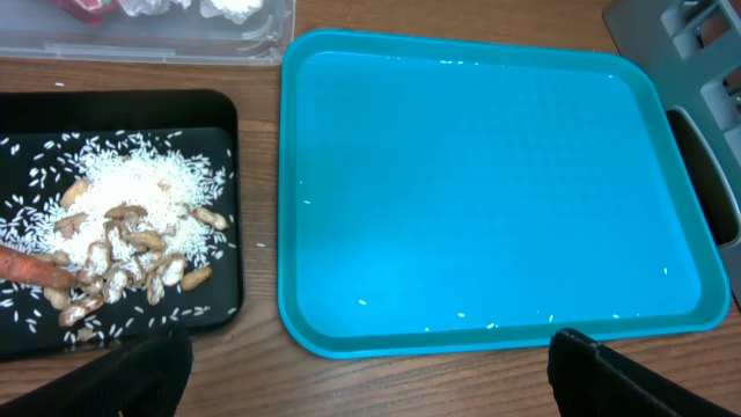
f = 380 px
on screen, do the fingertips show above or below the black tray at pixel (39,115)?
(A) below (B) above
A
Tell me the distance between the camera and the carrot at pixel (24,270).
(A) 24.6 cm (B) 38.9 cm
A
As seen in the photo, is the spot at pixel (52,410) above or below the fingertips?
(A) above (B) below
B
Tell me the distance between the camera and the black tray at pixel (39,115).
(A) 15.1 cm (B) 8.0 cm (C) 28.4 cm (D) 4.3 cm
C
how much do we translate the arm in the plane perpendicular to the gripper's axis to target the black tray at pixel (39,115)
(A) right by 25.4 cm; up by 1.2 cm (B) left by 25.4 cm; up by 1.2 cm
B
